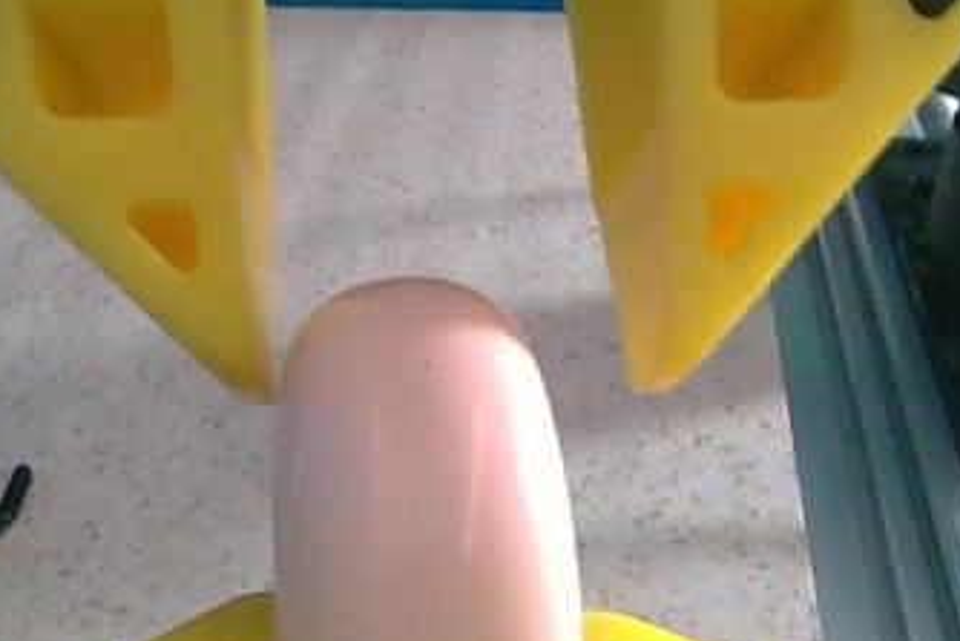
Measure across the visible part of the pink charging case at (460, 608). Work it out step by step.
True span ≈ 1.9 cm
Edge pixels: (278, 617), (582, 603)
Span in pixels = √((582 - 278)² + (617 - 603)²) = 304 px
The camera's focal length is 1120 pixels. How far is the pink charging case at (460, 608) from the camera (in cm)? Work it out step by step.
Distance = focal length × true span / span in pixels = 1120 × 1.9 / 304 = 7.0 cm
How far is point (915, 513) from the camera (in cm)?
34.5
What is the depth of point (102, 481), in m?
0.36
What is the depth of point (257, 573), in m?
0.32
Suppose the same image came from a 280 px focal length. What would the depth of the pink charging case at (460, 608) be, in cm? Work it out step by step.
Distance = focal length × true span / span in pixels = 280 × 1.9 / 304 = 1.8 cm
